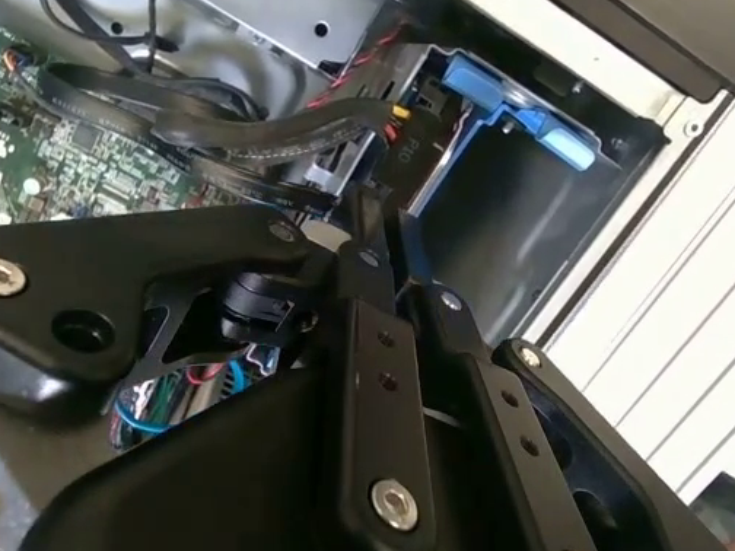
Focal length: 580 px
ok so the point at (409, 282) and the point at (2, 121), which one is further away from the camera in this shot point at (2, 121)
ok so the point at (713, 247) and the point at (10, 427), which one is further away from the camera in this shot point at (713, 247)
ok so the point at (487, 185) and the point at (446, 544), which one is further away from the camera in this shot point at (487, 185)
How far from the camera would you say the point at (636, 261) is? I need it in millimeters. 354
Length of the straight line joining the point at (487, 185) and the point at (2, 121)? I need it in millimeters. 240
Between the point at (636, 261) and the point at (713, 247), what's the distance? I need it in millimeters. 47
